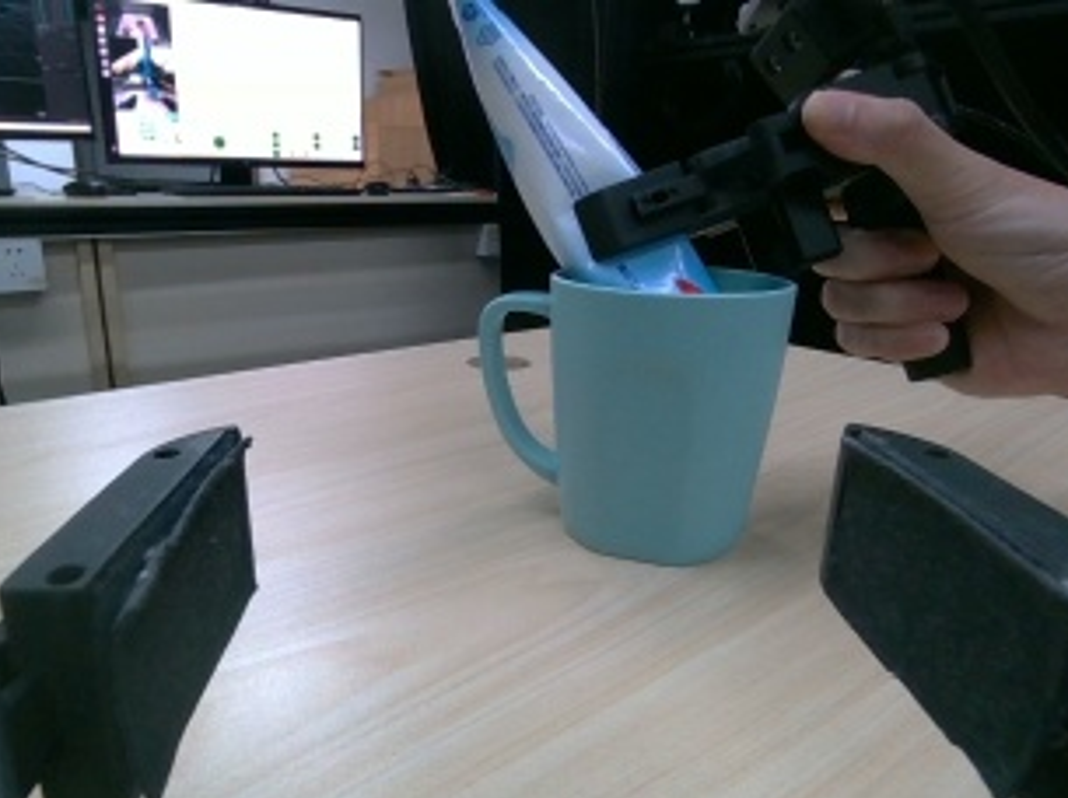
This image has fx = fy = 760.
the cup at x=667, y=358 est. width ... 108 mm
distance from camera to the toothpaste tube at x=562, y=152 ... 291 mm
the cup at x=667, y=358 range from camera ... 250 mm
